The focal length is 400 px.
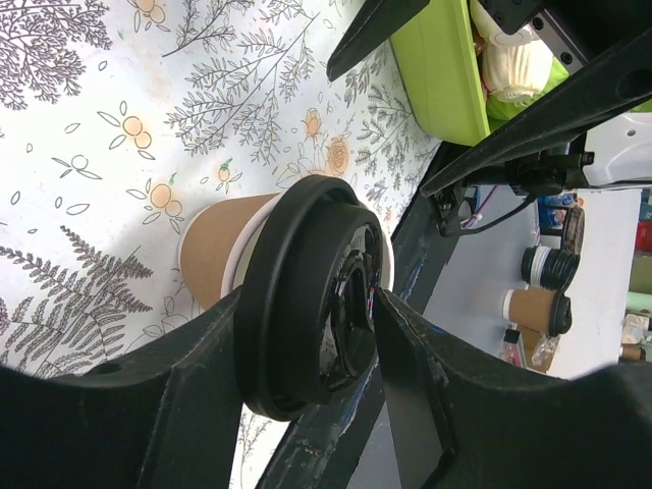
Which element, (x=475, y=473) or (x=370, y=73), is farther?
(x=370, y=73)

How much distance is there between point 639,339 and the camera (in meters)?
2.213

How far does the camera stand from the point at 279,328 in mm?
120

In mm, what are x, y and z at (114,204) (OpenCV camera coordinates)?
(-99, -21, 192)

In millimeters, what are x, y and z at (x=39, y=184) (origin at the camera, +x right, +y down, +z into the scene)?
(-118, -27, 168)

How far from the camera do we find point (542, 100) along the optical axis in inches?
5.45

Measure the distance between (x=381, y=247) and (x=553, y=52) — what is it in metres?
0.118

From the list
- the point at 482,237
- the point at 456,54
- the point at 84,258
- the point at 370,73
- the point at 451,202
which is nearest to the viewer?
the point at 84,258

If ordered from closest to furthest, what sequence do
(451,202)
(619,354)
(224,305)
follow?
(224,305)
(451,202)
(619,354)

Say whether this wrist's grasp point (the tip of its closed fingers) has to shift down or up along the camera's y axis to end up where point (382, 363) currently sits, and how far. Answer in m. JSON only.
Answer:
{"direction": "down", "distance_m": 0.019}

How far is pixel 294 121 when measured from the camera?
0.922 ft

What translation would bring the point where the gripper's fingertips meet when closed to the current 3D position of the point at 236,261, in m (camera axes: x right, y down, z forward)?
(-0.032, -0.013, 0.016)

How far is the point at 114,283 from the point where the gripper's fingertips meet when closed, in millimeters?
110

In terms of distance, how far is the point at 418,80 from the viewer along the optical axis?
1.209 ft

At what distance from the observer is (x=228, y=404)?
0.354ft

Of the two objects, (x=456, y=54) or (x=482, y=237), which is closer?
(x=456, y=54)

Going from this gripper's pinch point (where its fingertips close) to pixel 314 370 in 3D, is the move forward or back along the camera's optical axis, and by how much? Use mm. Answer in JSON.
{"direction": "back", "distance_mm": 28}

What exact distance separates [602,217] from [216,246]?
9.954 ft

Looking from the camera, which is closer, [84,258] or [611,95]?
[611,95]

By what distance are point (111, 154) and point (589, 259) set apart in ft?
9.398

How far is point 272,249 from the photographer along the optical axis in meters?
0.120

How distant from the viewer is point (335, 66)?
0.175m

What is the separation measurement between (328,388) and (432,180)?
0.097 meters

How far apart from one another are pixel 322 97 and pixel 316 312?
22.6 centimetres

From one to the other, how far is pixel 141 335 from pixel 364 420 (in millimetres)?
268

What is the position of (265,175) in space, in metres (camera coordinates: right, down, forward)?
(-0.035, -0.048, 0.265)

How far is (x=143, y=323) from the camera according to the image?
0.689ft
